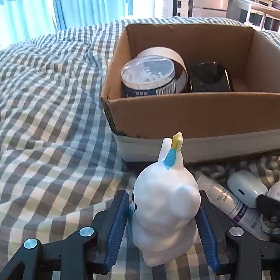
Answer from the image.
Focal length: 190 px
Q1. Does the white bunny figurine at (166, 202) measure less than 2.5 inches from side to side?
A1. yes

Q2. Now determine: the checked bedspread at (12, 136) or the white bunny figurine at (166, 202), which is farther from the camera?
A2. the checked bedspread

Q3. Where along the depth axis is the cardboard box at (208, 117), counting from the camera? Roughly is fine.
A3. about 6 inches

